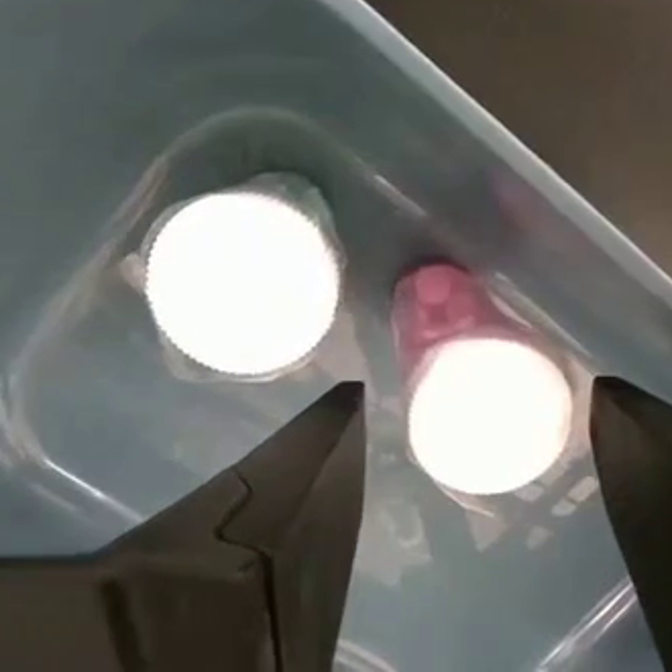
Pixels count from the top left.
For a straight-on approach to the white-capped bottle at pixel (x=489, y=412), shift the end effector 0.1 centimetres to the left and 0.1 centimetres up.
